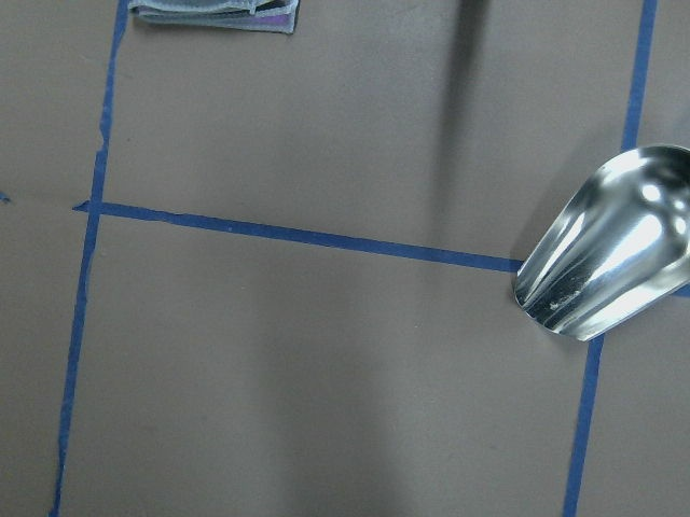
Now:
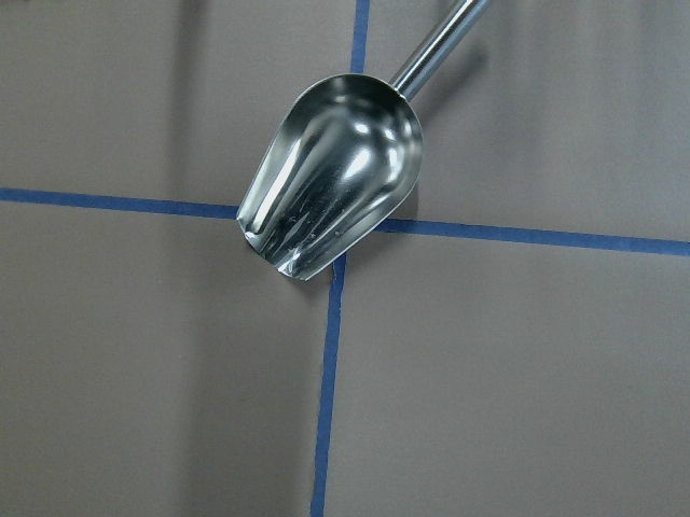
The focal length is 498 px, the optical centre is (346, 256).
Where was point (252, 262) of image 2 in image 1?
[512, 313]
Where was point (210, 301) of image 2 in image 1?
[465, 349]
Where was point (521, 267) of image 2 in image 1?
out of view
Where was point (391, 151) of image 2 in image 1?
[679, 220]
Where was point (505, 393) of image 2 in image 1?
out of view
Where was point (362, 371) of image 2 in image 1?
[617, 428]
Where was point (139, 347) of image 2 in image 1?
[391, 389]
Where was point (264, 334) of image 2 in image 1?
[519, 385]
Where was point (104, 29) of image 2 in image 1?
[369, 70]
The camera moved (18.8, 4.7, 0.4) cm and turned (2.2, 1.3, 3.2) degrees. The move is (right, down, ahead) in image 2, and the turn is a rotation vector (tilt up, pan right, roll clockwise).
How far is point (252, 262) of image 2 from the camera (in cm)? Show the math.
In image 1: (512, 313)
Lens distortion: small
Without the rotation = (512, 313) rotated by (-2.2, -1.3, -3.2) degrees = (504, 323)
Shift in x = 504 - 252 = 252 px
Pixels from centre = 504 - 346 = 158 px
Depth = (focal length * move right - pixels from centre * move ahead) / shift = (498 * 18.8 - 158 * 0.4) / 252 = (9362.4 - 63.2) / 252 = 9299.2 / 252 = 36.9 cm
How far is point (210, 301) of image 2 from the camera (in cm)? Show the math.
In image 1: (465, 349)
Lens distortion: small
Without the rotation = (465, 349) rotated by (-2.2, -1.3, -3.2) degrees = (460, 362)
Shift in x = 460 - 210 = 250 px
Pixels from centre = 460 - 346 = 114 px
Depth = (focal length * move right - pixels from centre * move ahead) / shift = (498 * 18.8 - 114 * 0.4) / 250 = (9362.4 - 45.6) / 250 = 9316.8 / 250 = 37.3 cm
